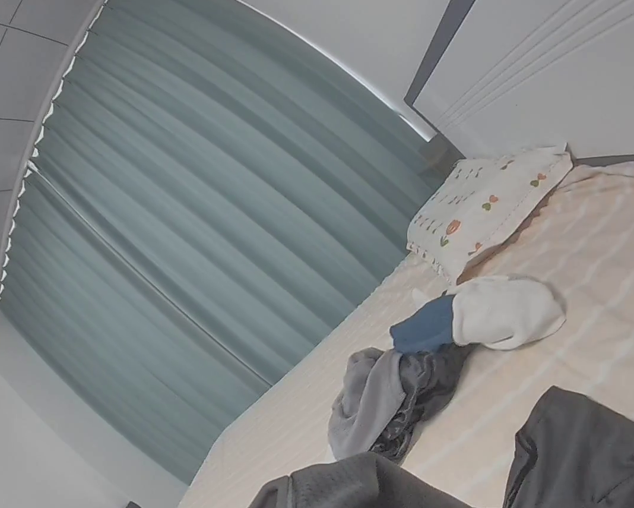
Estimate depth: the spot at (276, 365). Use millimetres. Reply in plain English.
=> The distance from the camera to the spot at (276, 365) is 1890 millimetres.
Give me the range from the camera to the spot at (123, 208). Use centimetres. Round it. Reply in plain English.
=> From the lens, the spot at (123, 208) is about 182 centimetres away.
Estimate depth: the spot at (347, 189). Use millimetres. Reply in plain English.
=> The distance between the lens and the spot at (347, 189) is 1659 millimetres.
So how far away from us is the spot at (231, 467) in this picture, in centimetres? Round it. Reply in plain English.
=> The spot at (231, 467) sits 102 centimetres from the camera.
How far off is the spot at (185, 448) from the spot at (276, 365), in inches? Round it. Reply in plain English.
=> distance from the spot at (276, 365) to the spot at (185, 448) is roughly 51 inches
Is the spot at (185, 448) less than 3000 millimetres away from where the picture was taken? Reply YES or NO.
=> YES.
